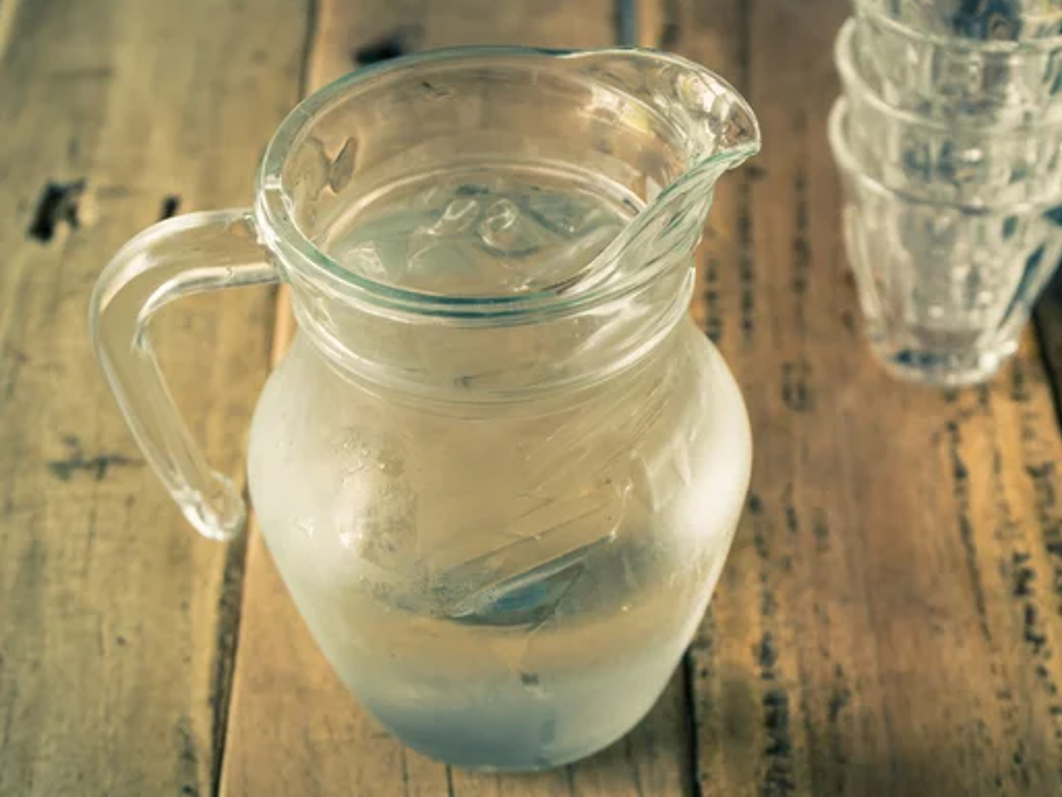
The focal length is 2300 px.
> What's the depth of the pitcher neck at (495,344) in this frame?
56.9 cm.
> i need the depth for the pitcher rim at (425,301)
55.6 cm.
> How far away does the pitcher spout at (663,150) sit from the point where this was shot?
62.2 cm.
> Does the point at (980,615) fall at a range of less than 31 cm from the camera?
No.
